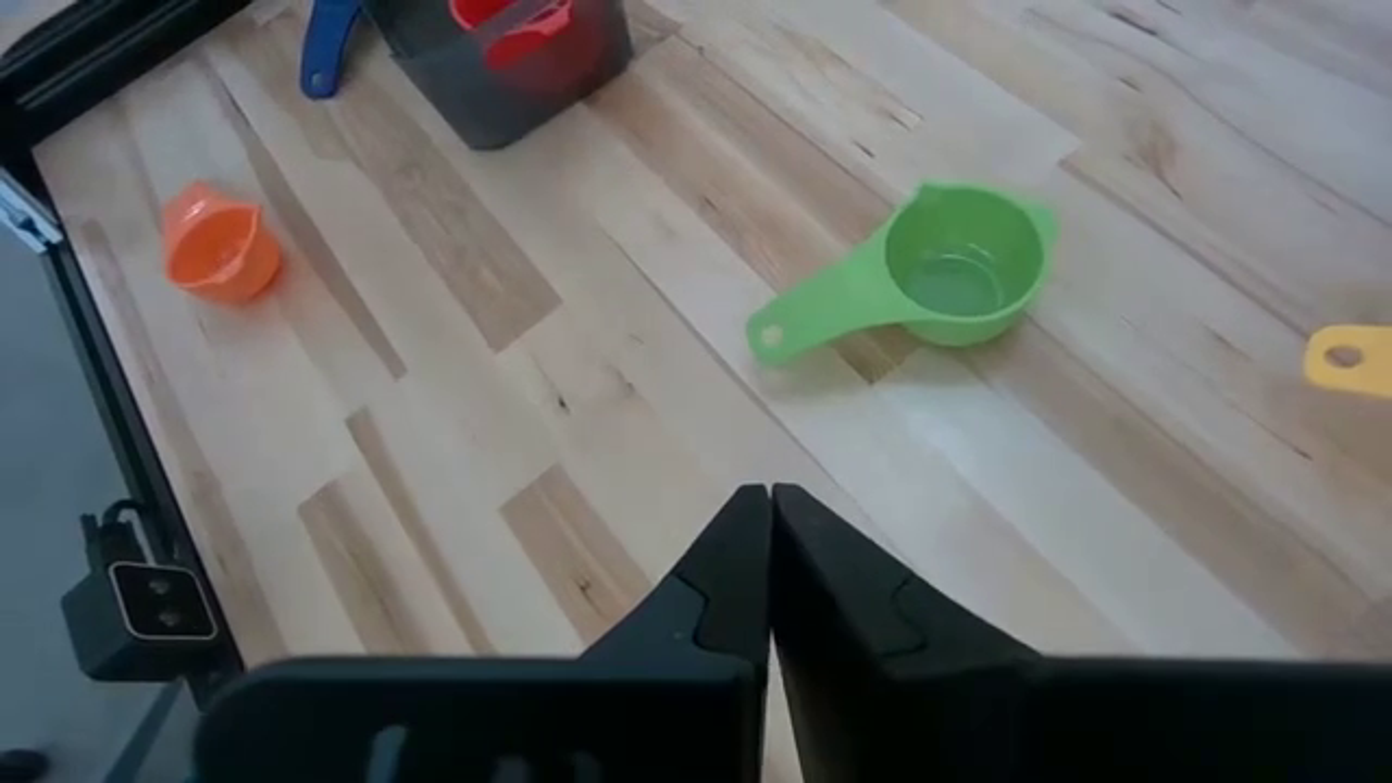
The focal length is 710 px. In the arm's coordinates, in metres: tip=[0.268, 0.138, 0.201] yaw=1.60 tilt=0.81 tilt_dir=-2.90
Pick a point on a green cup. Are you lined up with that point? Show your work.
Green cup: at (945, 272)
Going straight down, the gripper lands at: (842, 637)
Error right in the picture: about 0.063 m
Error up in the picture: about 0.166 m
Picture right, in the arm's axes = (cos(yaw), sin(yaw)) = (cos(1.60), sin(1.60)) = (-0.029, 1.000)
Picture up, in the arm's axes = (-sin(yaw), cos(yaw)) = (-1.000, -0.029)
Move = error right * picture right + error up * picture up = 0.063 * (-0.029, 1.000) + 0.166 * (-1.000, -0.029) = (-0.168, 0.058) m
Target = tip + move = (0.268, 0.138) + (-0.168, 0.058) = (0.100, 0.196) m
Length of the move = sqrt((-0.168)^2 + 0.058^2) = 0.178 m
Lined up (within 0.02 m)? 0.178 >= 0.02, so no
